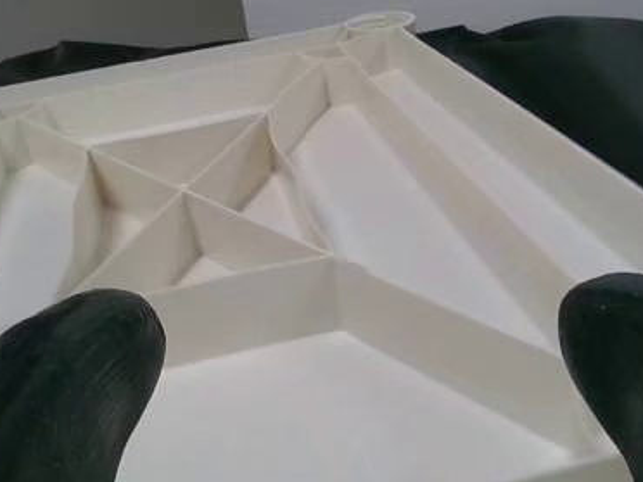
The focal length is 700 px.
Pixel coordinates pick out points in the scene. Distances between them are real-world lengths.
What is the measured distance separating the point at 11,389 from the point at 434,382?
0.153m

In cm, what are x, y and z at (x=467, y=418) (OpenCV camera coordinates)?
(3.9, 4.8, 19.0)

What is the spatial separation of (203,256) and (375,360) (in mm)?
94

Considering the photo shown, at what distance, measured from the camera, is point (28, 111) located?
37.5cm

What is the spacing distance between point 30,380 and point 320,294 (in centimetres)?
16.5

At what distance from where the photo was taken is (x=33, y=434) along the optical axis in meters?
0.064

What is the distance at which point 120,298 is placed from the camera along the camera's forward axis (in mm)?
93

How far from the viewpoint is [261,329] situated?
0.226 meters

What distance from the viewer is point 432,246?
26.0 cm

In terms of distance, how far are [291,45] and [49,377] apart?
370mm

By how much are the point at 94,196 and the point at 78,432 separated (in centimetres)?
24.8

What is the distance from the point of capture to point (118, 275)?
0.810ft

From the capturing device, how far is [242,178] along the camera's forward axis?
0.318 meters

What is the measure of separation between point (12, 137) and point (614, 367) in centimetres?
35.4

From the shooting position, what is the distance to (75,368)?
0.073m

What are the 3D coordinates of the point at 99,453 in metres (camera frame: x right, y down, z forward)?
(-0.025, 0.024, 0.078)

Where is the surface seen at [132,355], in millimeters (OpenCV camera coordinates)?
(-24, 14, 87)

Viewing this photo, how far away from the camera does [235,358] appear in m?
0.226
